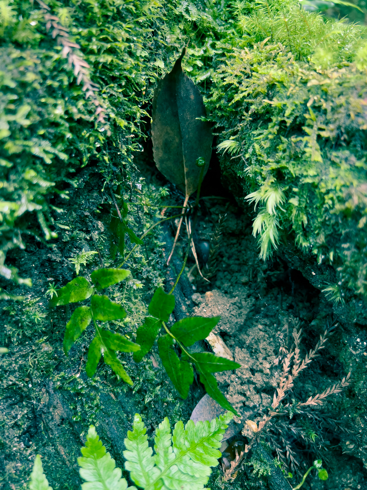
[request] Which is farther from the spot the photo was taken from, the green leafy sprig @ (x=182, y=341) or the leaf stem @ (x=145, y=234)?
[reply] the leaf stem
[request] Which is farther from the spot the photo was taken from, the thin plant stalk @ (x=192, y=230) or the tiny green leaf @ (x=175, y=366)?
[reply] the thin plant stalk
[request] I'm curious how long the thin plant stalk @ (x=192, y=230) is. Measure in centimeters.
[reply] about 6.2 centimeters
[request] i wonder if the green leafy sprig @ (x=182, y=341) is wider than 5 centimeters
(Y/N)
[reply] N
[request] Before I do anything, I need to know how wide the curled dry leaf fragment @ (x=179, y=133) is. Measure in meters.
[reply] about 0.027 meters
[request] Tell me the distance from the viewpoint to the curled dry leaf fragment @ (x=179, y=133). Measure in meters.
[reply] about 0.150 meters
